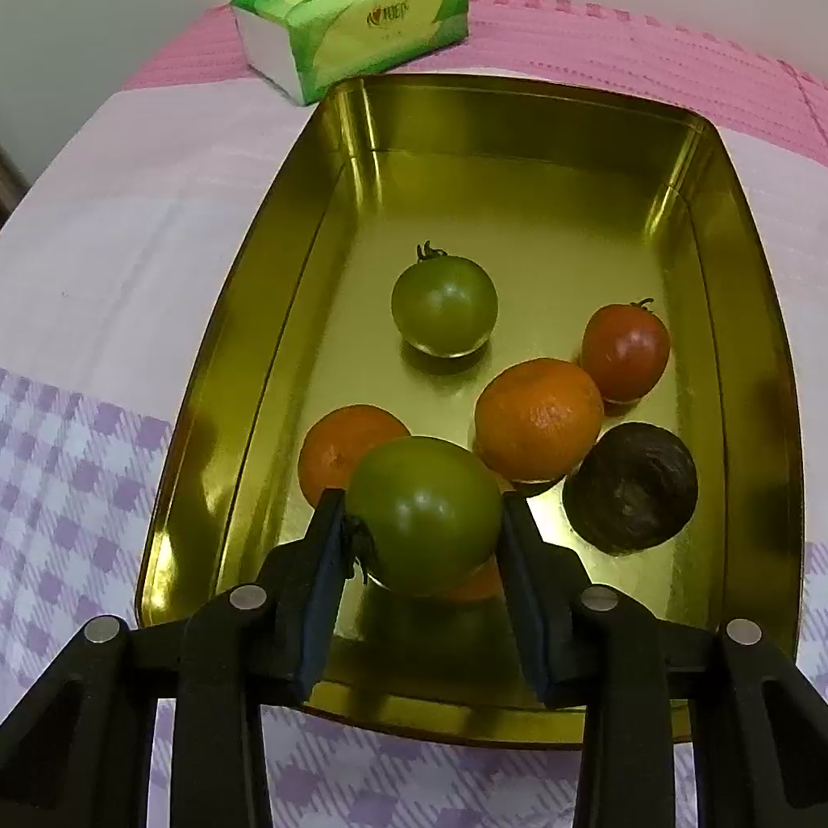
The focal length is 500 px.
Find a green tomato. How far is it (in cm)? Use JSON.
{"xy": [428, 502], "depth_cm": 9.7}
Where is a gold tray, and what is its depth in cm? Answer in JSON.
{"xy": [589, 200], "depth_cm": 21.2}
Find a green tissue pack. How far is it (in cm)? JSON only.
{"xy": [361, 14], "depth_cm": 23.4}
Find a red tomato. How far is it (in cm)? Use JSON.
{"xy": [626, 339], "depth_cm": 15.2}
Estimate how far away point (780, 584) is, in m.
0.102
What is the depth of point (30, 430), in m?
0.182
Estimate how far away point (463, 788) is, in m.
0.115
